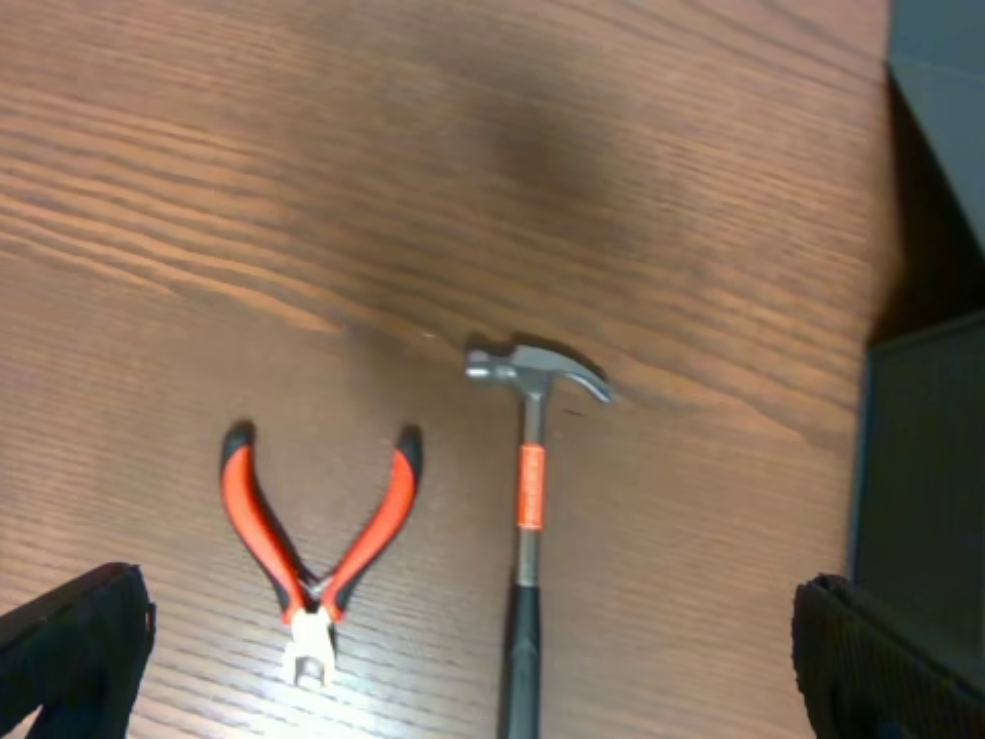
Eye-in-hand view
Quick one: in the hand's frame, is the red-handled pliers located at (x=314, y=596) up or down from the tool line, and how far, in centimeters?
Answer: down: 13.4 cm
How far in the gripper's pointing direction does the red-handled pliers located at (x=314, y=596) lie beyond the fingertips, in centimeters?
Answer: 13.6 cm
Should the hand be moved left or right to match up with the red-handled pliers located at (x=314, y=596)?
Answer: left
